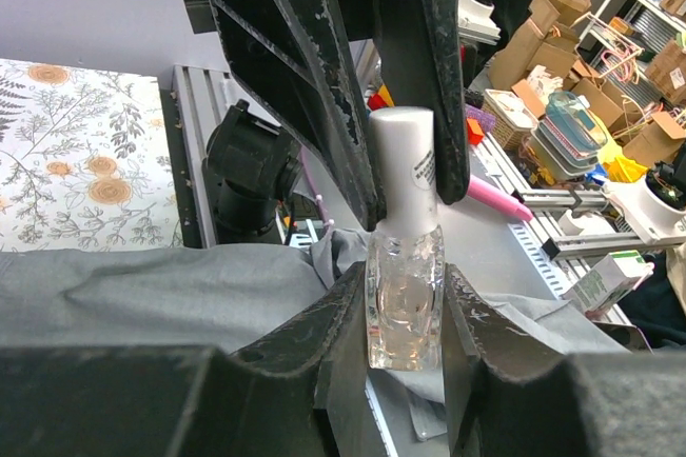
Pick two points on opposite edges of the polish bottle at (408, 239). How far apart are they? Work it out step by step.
Physical span: about 1.9 cm
Edge pixels: (370, 238), (443, 240)
Span in the image = sqrt((443 - 370)^2 + (240 - 238)^2) = 73 px
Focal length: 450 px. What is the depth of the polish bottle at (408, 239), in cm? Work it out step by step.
Distance from the camera = focal length * physical span / span in the image = 450 * 1.9 / 73 = 11.7 cm
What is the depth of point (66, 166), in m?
0.487
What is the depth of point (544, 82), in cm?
297.3
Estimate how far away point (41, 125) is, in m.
0.510
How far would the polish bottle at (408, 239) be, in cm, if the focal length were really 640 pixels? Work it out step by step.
Distance from the camera = focal length * physical span / span in the image = 640 * 1.9 / 73 = 16.7 cm
